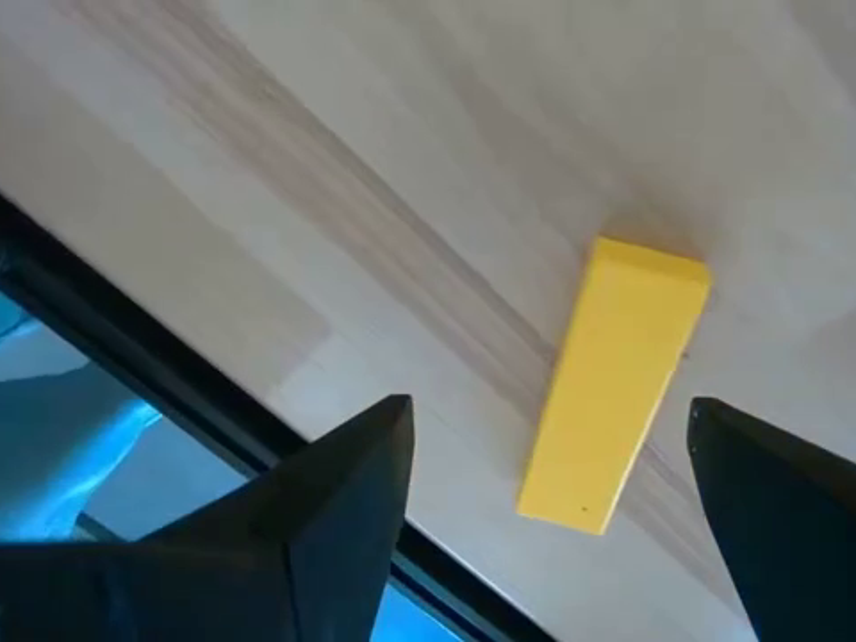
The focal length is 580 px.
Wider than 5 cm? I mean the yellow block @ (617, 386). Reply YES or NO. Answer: NO
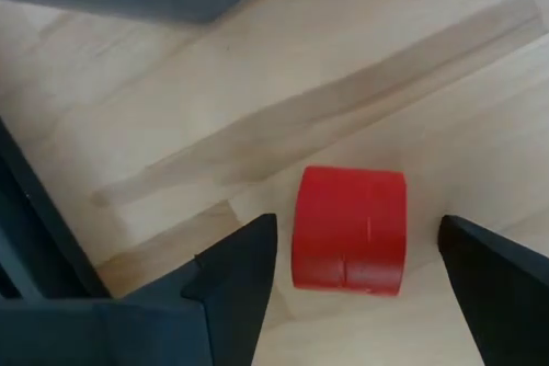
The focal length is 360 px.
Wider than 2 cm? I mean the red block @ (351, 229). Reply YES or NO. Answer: YES
